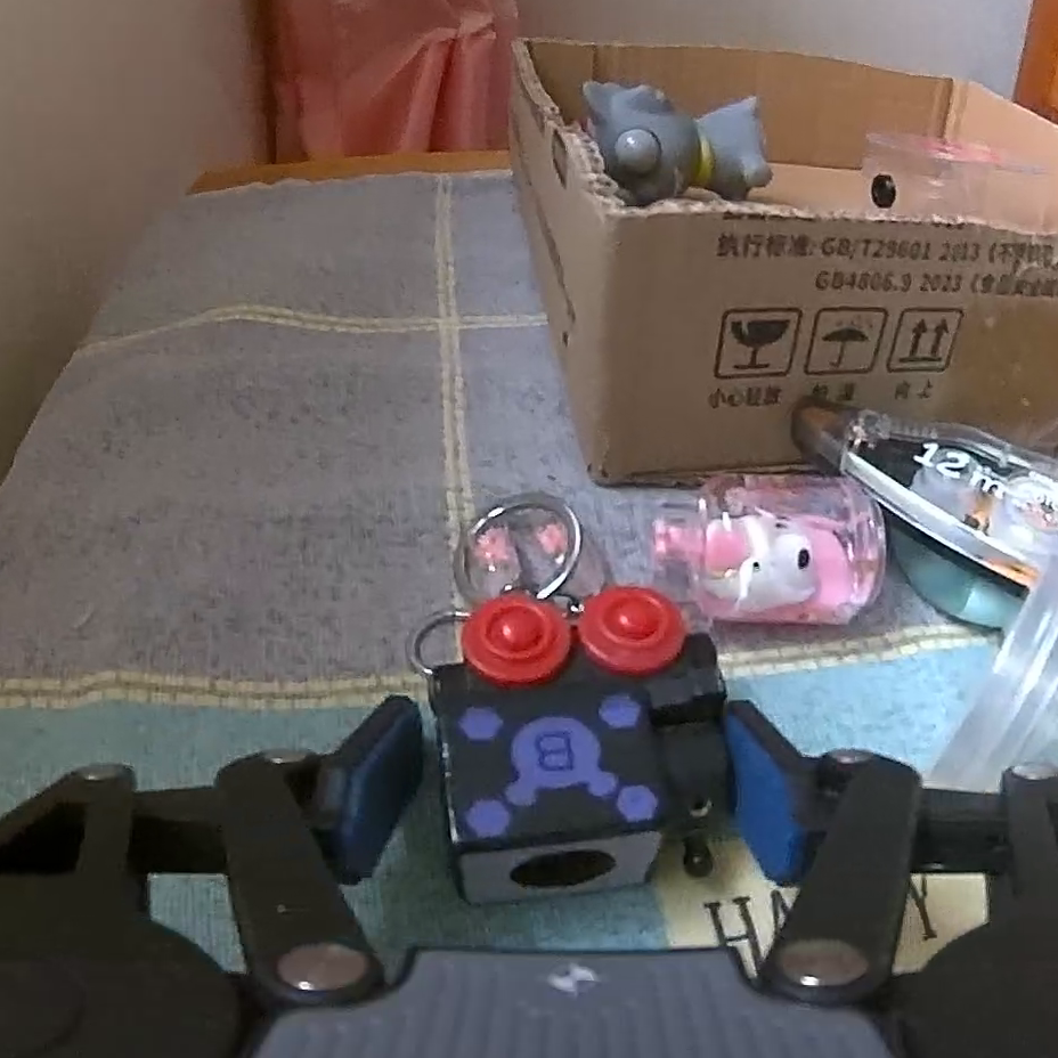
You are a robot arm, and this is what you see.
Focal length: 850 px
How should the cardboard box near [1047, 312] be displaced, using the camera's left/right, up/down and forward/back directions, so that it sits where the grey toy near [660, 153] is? left: 9.8 cm, up: 7.8 cm and forward: 8.9 cm
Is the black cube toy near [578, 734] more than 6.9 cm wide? no
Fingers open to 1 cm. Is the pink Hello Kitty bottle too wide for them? yes
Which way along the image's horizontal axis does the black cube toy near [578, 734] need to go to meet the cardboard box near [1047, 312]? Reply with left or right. right
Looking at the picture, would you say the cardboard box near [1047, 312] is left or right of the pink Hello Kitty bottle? right
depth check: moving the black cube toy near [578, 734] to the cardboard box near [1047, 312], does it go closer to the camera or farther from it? farther
